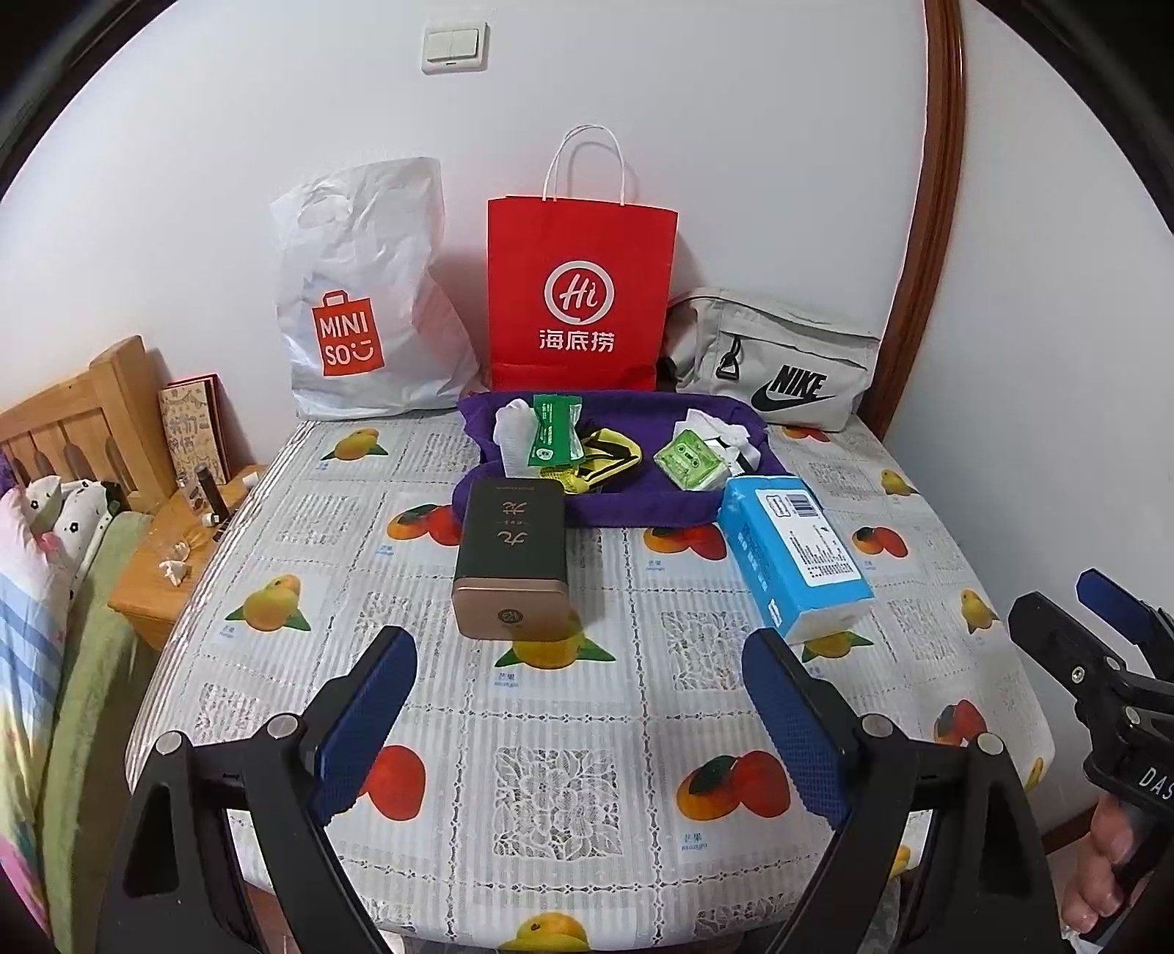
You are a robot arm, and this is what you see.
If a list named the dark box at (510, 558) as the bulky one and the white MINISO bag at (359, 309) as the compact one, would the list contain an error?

yes

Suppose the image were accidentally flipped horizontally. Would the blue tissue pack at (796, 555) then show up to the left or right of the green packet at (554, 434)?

left

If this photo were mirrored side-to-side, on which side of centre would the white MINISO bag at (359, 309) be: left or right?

right

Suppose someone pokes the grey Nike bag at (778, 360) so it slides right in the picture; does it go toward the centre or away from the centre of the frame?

away from the centre

